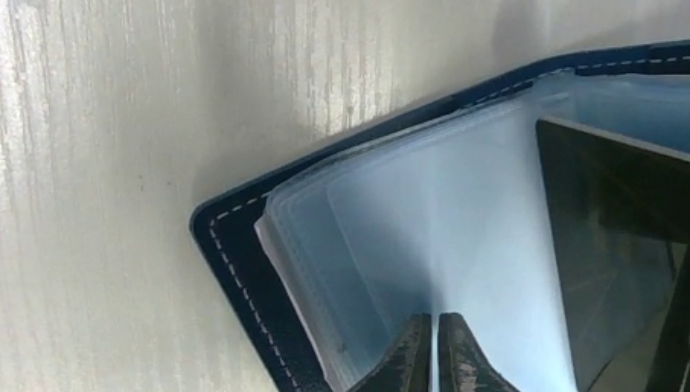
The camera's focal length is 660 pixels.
[request] I'd like to know which is nearer the camera: the point at x=539, y=203 or the point at x=32, y=128. Use a full sentence.
[reply] The nearer to the camera, of the point at x=539, y=203 and the point at x=32, y=128, is the point at x=32, y=128.
[request] From this vantage point, how far off is the point at x=261, y=93? Measure in centimetres. Use a full sentence.
[reply] In this image, the depth of the point at x=261, y=93 is roughly 13 centimeters.
[request] For the log: distance between the point at x=337, y=301 and the point at x=590, y=124? Measure in centimetres. Use a full sentence.
[reply] Going straight from the point at x=337, y=301 to the point at x=590, y=124 covers 6 centimeters.
[request] How far away does the point at x=26, y=261 sit from the point where this was shot? Measure in centimetres. Use a full sentence.
[reply] The point at x=26, y=261 sits 13 centimeters from the camera.
[request] Tell me the distance from the viewpoint to the point at x=590, y=124. Measure in centimetres. Use a full sentence.
[reply] The point at x=590, y=124 sits 13 centimeters from the camera.
[request] How far into the scene is the point at x=451, y=106, counting from the camera? Measure in centimetres. Use a full sentence.
[reply] The depth of the point at x=451, y=106 is 13 centimeters.
